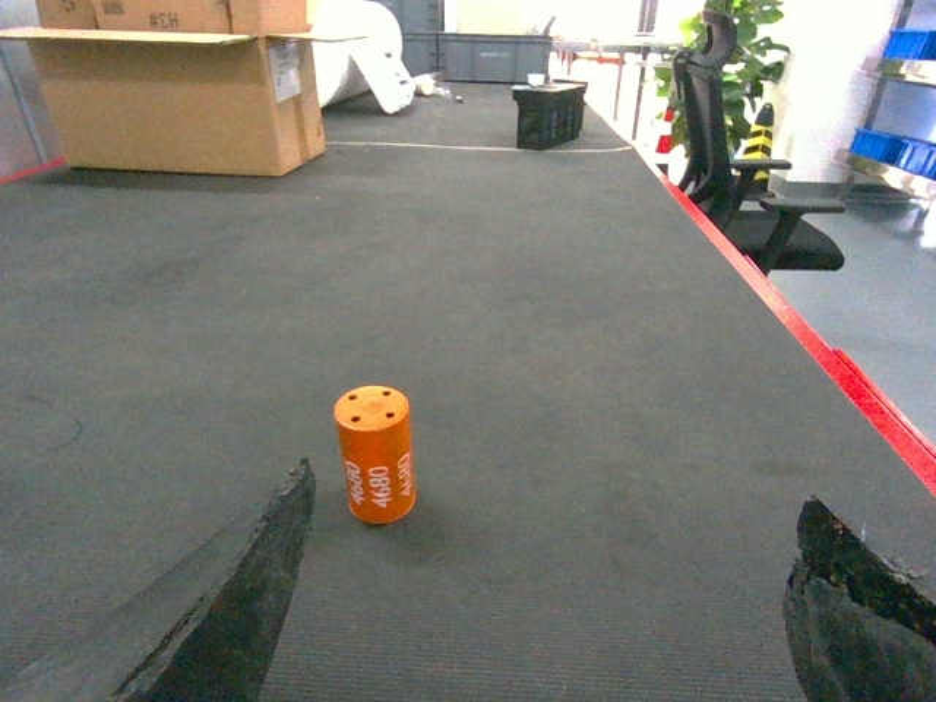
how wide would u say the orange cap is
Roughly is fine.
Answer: Just about 4 cm.
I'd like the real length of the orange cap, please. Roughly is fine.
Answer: Roughly 9 cm at its longest.
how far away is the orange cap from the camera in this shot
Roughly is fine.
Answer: It's 35 cm away.
